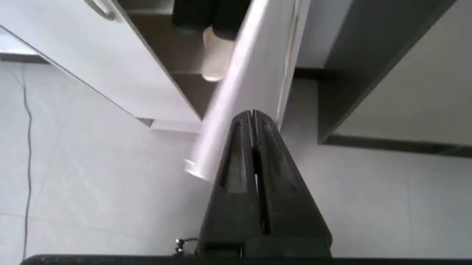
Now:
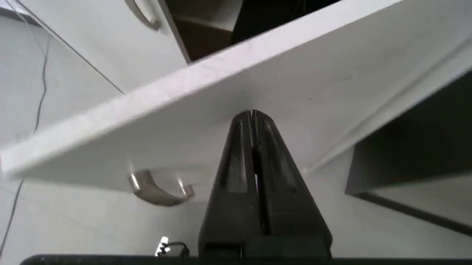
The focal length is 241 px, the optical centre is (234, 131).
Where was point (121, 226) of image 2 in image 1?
[129, 220]
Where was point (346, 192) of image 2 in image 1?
[318, 142]
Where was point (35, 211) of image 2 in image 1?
[48, 228]
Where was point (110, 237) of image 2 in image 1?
[121, 232]
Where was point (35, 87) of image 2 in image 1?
[20, 118]
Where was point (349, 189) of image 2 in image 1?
[320, 138]
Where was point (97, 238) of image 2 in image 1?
[110, 236]
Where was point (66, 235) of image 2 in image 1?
[81, 241]
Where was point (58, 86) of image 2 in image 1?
[42, 112]
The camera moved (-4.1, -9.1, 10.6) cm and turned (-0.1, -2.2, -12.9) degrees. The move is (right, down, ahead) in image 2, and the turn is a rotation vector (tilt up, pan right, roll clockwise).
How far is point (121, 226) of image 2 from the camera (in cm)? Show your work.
Match in image 1: (129, 220)
Lens distortion: small
Without the rotation = (129, 220) rotated by (0.1, 2.2, 12.9) degrees = (123, 194)
Shift in y = 194 - 226 = -32 px
Pixels from centre = 194 - 131 = 63 px
Depth = (focal length * move down - pixels from centre * move ahead) / shift = (241 * (-9.1) - 63 * 10.6) / (-32) = (-2193.1 - 667.8) / (-32) = -2860.9 / (-32) = 89.4 cm
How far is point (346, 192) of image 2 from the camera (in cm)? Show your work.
Match in image 1: (318, 142)
Lens distortion: small
Without the rotation = (318, 142) rotated by (0.1, 2.2, 12.9) degrees = (324, 162)
Shift in y = 162 - 192 = -30 px
Pixels from centre = 162 - 131 = 31 px
Depth = (focal length * move down - pixels from centre * move ahead) / shift = (241 * (-9.1) - 31 * 10.6) / (-30) = (-2193.1 - 328.6) / (-30) = -2521.7 / (-30) = 84.1 cm
